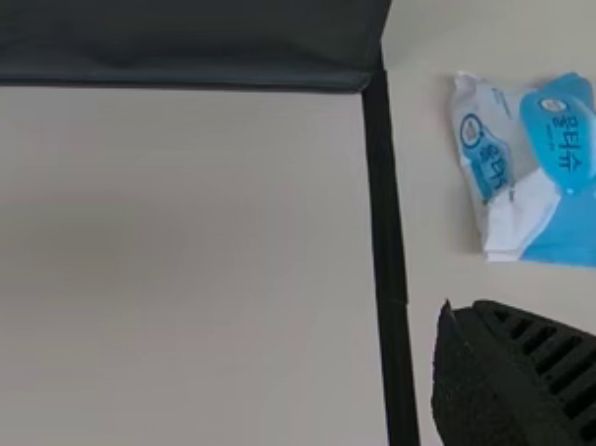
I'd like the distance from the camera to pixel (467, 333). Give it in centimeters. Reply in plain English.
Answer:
Pixel (467, 333) sits about 10.6 centimetres away.
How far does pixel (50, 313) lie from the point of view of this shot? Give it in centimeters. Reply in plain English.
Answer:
That's 45.2 centimetres.
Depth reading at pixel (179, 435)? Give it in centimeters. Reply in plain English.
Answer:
It's roughly 42.5 centimetres from the lens.
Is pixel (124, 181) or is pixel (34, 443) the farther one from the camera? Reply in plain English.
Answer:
Pixel (124, 181).
